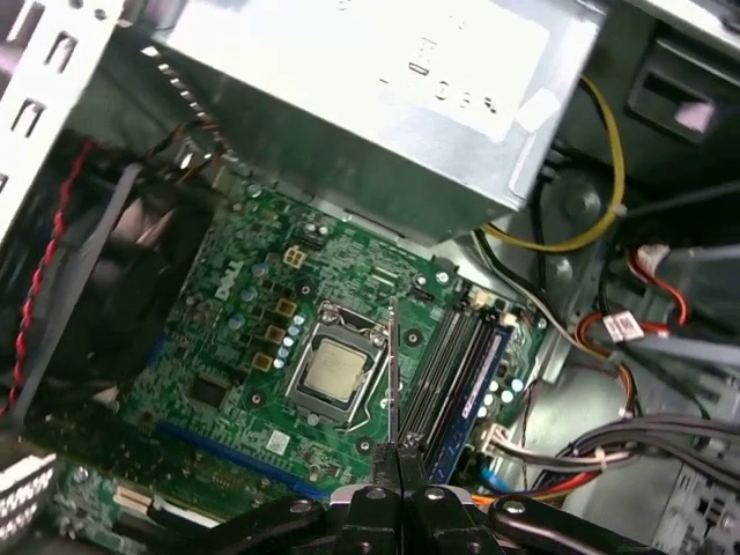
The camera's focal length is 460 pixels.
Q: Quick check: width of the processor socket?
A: 4.8 cm
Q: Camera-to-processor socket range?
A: 28.7 cm
